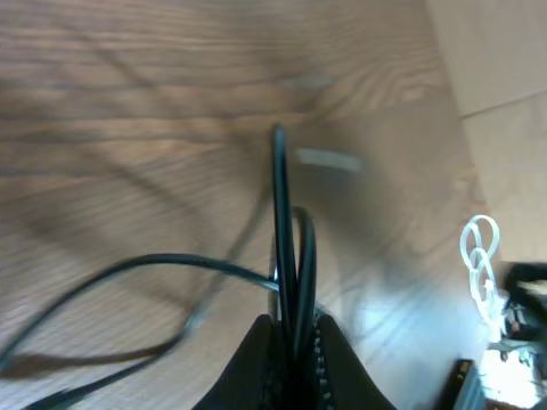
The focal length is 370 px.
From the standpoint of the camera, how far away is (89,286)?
21.0 centimetres

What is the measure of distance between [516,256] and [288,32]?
2.295 ft

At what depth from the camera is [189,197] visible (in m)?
0.266

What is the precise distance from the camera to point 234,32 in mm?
329

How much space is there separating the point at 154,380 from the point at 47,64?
0.639 ft

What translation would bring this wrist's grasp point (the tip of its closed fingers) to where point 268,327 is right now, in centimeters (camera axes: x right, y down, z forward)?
(-0.6, -0.6, -1.0)

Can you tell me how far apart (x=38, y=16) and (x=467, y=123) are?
0.761 metres

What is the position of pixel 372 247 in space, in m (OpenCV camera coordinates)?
(0.114, 0.049, 0.420)

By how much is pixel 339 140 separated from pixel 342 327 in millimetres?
199

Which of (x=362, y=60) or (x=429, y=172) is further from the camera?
(x=429, y=172)

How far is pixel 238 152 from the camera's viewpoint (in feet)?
1.002

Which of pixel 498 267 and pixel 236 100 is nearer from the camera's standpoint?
pixel 236 100

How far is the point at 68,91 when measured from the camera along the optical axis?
0.729 feet

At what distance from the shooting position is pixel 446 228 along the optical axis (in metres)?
0.585

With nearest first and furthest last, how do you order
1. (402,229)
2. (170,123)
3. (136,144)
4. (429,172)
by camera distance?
(136,144) < (170,123) < (402,229) < (429,172)

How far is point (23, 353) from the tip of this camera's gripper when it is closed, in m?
0.159

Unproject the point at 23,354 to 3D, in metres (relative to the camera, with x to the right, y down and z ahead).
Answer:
(-0.121, 0.073, 0.185)

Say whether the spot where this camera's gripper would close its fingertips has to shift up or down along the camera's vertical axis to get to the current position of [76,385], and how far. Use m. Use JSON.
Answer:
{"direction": "down", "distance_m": 0.060}

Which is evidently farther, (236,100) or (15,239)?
(236,100)

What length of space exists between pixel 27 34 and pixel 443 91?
69.7cm

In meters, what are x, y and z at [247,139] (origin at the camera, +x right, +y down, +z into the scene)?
(-0.021, -0.055, 0.315)

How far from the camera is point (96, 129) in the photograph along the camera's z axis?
23.0 cm

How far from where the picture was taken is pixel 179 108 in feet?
0.897

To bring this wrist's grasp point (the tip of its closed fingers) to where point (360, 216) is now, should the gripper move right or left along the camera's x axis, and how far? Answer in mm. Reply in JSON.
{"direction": "right", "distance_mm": 94}

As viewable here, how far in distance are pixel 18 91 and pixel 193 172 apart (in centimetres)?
11.0

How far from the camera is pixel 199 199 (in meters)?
0.271

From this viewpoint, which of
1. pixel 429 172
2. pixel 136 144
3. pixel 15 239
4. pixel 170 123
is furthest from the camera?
pixel 429 172
